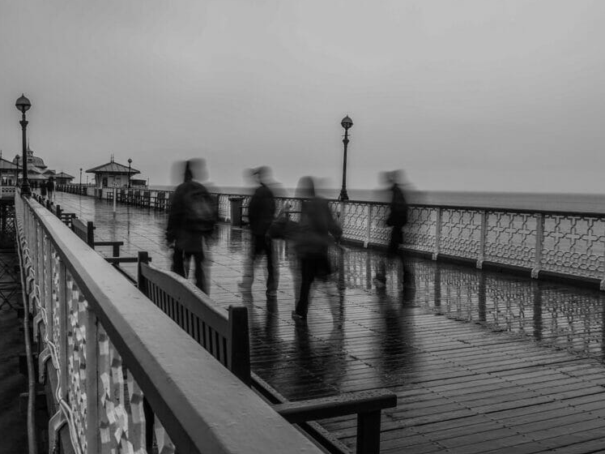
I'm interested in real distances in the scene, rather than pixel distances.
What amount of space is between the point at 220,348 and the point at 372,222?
41.6ft

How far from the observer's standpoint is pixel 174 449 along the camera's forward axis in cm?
97

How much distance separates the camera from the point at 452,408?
4.03 metres

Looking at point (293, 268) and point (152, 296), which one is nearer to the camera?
point (152, 296)

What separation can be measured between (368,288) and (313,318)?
88.4 inches

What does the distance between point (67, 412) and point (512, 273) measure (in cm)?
908

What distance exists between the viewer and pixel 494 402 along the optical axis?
4.16 metres

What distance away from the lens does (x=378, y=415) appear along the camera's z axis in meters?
1.83

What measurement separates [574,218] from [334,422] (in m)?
7.31

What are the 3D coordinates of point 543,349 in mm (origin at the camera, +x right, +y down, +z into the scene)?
(2383, 1203, 5612)

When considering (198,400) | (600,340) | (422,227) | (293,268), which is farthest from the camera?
(422,227)

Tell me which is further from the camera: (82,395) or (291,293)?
(291,293)

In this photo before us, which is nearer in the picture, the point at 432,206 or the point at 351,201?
the point at 432,206

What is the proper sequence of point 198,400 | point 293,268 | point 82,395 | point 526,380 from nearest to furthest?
point 198,400 < point 82,395 < point 526,380 < point 293,268

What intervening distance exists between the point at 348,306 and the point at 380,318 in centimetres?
71

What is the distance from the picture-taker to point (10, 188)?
3932cm

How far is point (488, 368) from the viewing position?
4.95 metres

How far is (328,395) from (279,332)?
1.81m

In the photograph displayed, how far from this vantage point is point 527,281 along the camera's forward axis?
9595 millimetres

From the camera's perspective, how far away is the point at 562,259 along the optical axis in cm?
977

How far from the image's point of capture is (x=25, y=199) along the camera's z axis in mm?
8379

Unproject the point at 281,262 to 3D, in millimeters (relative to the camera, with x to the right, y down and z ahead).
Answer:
(-446, 724, 11192)

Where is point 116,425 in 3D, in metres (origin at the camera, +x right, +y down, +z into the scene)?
(-0.52, 0.55, 1.48)
